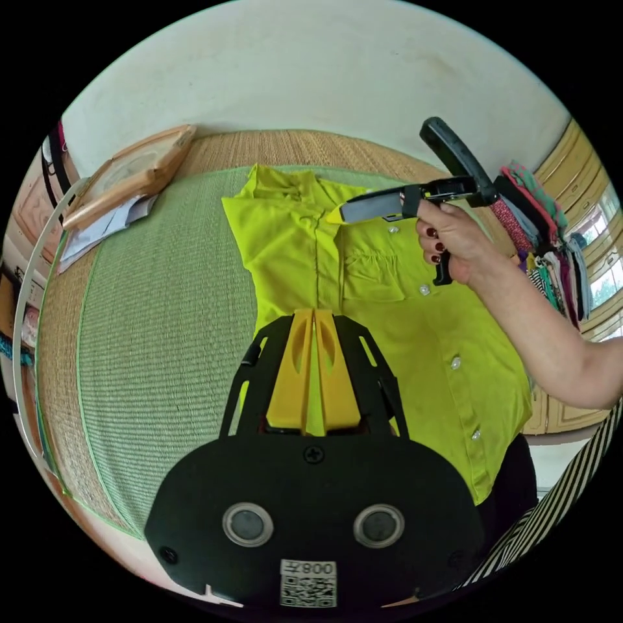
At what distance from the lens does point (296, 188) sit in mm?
306
